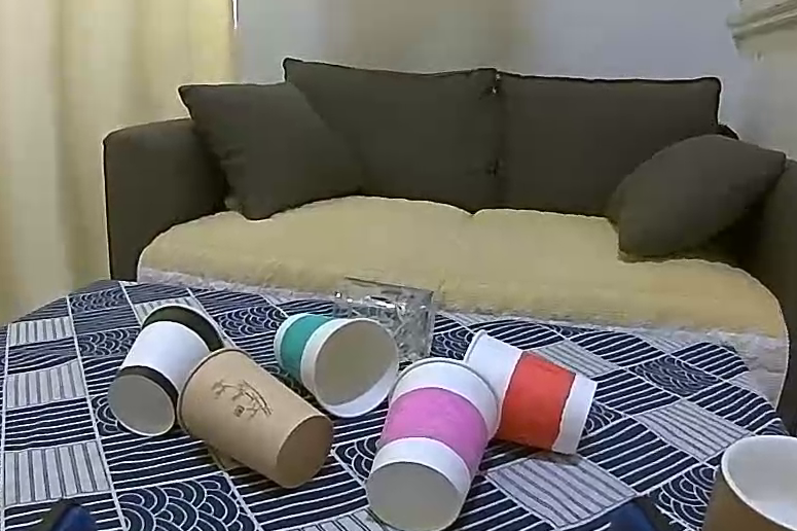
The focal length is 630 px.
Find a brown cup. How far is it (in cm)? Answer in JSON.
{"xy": [239, 409], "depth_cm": 38.1}
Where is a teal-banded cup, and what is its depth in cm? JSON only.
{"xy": [347, 361], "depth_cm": 46.5}
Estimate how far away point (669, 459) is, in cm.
40.5
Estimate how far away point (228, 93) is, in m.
1.23
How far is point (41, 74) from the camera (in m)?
1.13
